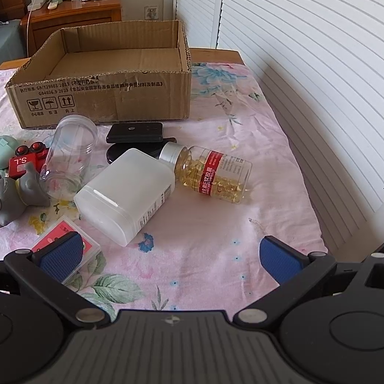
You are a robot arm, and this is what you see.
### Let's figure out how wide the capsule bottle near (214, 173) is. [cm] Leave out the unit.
4.5

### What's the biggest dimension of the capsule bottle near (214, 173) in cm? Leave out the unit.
9.4

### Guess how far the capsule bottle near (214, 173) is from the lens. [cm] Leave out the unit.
26.8

